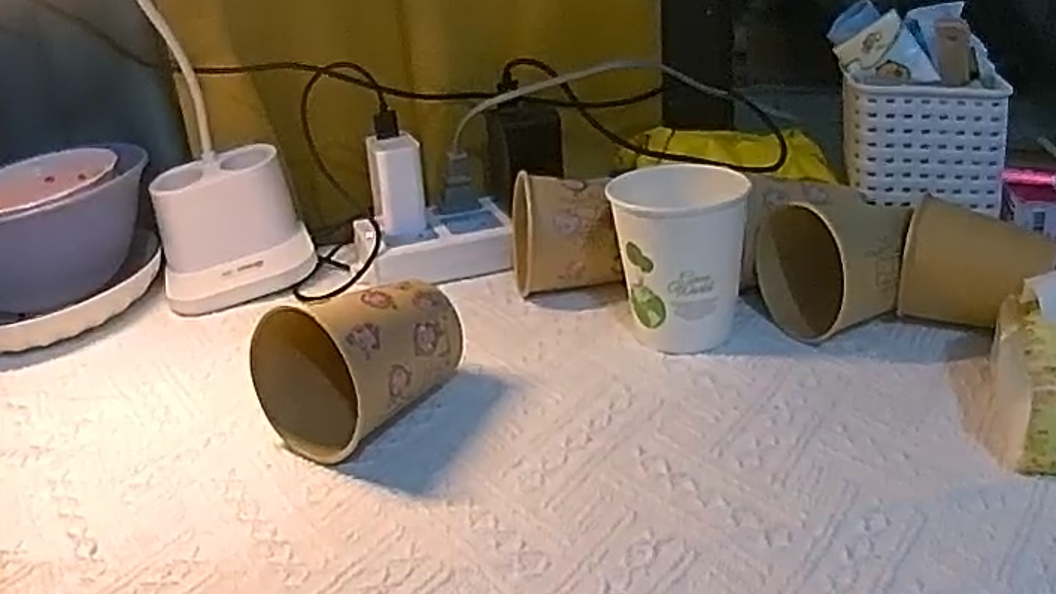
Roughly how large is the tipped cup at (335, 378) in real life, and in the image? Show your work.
Physical size ≈ 10.0 cm
Opposite edges: (256, 398), (462, 347)
Apparent size = √((462 − 256)² + (398 − 347)²) = 212 px
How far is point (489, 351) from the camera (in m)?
0.479
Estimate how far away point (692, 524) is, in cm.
35.0
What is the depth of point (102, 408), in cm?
44.7
